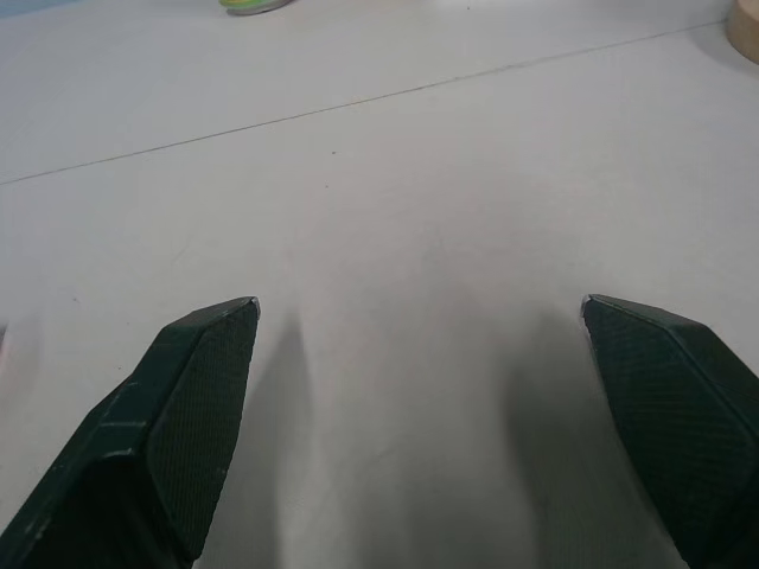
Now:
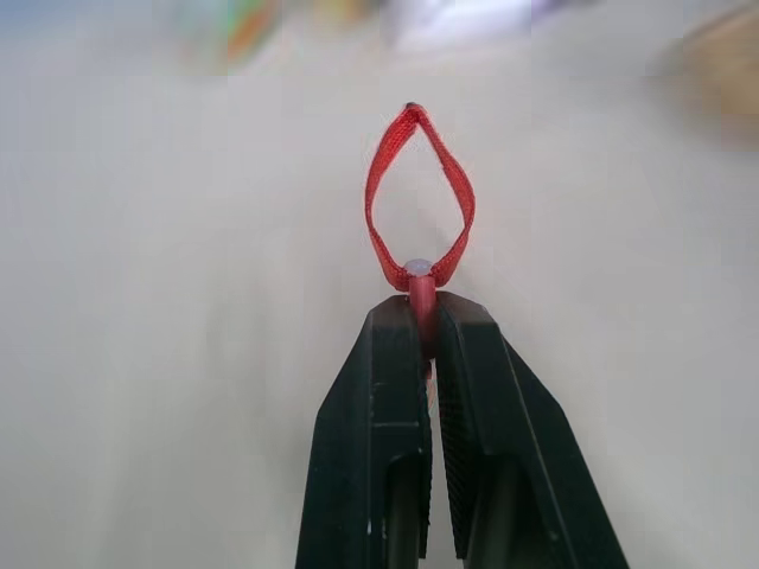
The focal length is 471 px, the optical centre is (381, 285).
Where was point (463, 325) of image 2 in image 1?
on the gripper
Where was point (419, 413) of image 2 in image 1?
on the gripper
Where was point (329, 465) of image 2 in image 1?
on the gripper
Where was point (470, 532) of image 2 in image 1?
on the gripper
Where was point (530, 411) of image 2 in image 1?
on the gripper
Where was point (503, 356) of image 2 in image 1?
on the gripper
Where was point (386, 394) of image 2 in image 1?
on the gripper
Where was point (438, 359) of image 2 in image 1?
on the gripper
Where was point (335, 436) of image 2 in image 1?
on the gripper
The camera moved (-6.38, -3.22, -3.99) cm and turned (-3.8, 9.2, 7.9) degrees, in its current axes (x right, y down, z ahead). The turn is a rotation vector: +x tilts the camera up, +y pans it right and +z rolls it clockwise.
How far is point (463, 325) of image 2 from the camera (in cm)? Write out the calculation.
In image 1: it moves with the camera, so can't triangulate
Depth by eye ≈ 7.7 cm
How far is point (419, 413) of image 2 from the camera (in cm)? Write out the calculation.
In image 1: it moves with the camera, so can't triangulate
Depth by eye ≈ 6.3 cm
